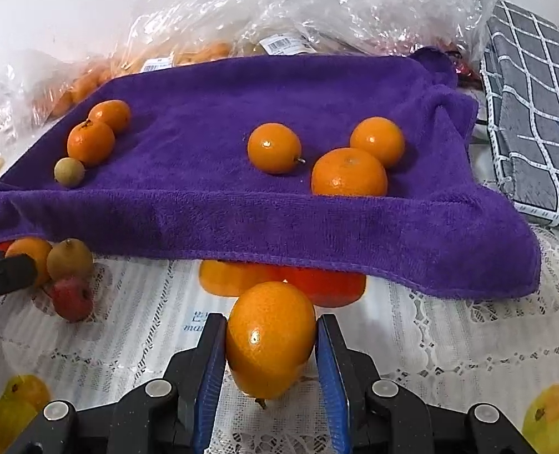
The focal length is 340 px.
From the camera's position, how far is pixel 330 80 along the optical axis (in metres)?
0.290

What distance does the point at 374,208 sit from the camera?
13.6cm

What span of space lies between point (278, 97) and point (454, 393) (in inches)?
10.70

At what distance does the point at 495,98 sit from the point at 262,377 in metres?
0.267

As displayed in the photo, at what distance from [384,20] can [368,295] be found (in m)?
0.298

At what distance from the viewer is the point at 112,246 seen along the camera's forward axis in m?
0.181

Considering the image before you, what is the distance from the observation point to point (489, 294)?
0.426ft

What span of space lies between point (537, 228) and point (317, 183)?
134 millimetres

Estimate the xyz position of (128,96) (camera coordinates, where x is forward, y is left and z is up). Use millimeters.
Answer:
(325, 162, 142)

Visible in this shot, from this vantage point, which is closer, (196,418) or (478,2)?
(196,418)

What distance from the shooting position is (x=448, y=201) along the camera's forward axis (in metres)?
0.131

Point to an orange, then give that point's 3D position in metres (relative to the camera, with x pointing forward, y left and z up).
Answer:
[270, 339], at (0.101, 0.003, -0.035)

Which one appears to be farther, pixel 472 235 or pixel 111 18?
pixel 111 18

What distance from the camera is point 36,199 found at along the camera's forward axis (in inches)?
7.15

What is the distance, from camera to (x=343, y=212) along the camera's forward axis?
0.141 metres

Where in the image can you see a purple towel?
(242, 191)

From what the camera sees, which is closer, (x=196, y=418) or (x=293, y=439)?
(x=196, y=418)

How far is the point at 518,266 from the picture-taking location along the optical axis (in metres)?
0.125

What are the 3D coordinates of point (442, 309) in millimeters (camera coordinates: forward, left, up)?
(138, -73, -36)
